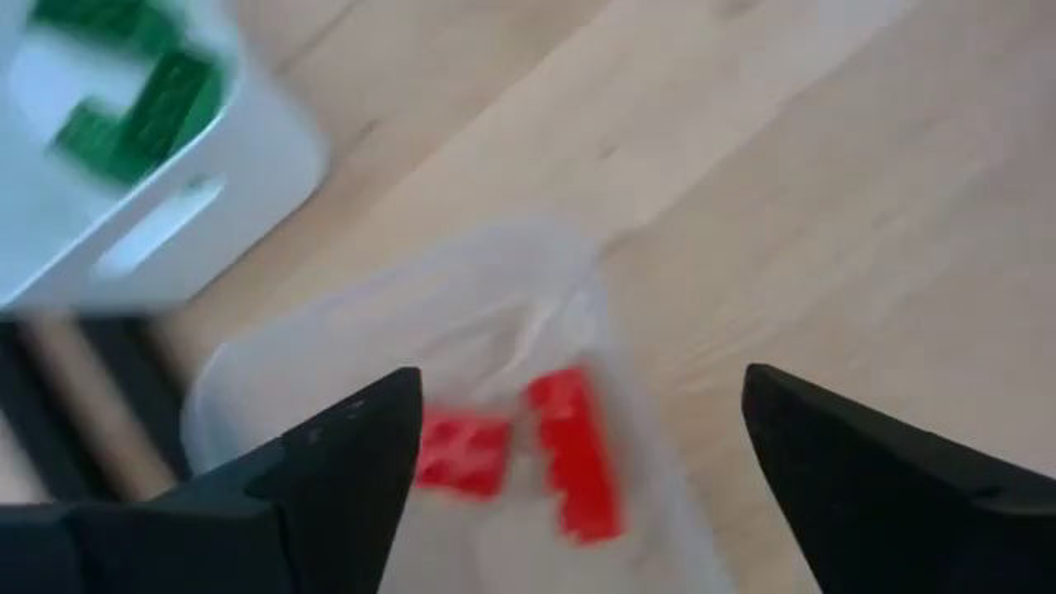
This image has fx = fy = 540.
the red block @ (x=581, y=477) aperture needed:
1 inch
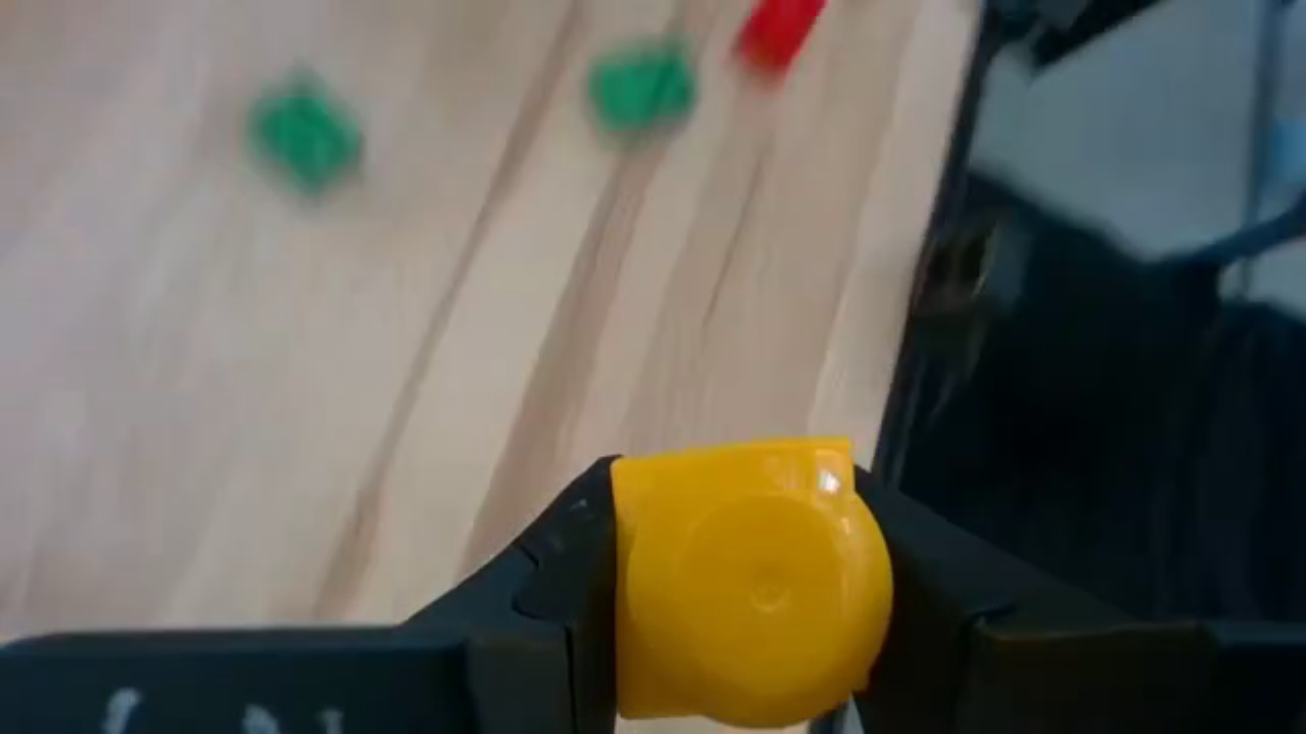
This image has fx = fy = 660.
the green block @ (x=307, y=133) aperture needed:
2 inches
